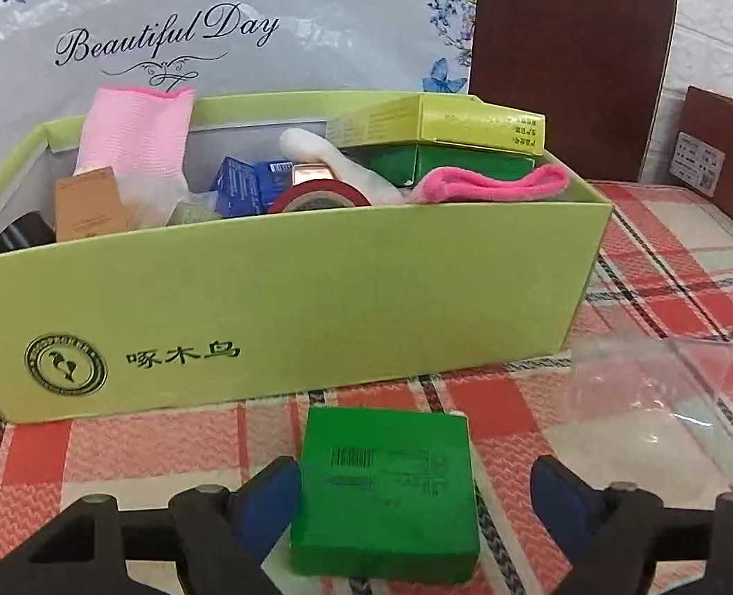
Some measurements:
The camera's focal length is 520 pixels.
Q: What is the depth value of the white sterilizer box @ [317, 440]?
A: not found
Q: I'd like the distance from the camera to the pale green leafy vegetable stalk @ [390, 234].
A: not visible
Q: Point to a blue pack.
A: [249, 184]
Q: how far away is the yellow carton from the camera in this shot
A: 20.4cm
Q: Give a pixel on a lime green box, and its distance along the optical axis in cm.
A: [284, 299], 19.4cm
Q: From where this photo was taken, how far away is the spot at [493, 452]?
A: 20.4cm
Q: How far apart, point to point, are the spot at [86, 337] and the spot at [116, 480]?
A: 5.8cm
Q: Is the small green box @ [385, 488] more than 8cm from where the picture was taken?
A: yes
